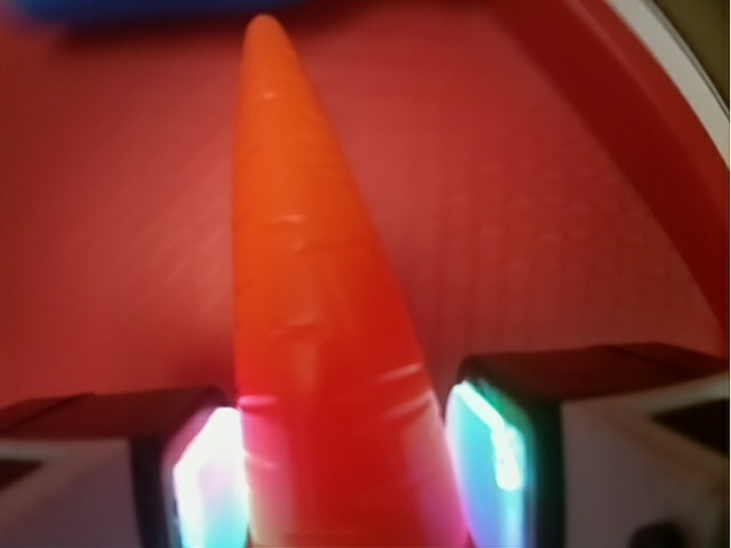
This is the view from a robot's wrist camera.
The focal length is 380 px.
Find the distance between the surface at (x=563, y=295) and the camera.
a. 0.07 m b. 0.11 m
b. 0.11 m
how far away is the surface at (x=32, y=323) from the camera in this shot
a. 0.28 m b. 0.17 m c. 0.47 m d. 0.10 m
d. 0.10 m
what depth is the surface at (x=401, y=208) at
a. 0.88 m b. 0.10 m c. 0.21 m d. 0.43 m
b. 0.10 m
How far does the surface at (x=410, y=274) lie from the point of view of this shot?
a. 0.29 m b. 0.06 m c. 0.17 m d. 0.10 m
d. 0.10 m
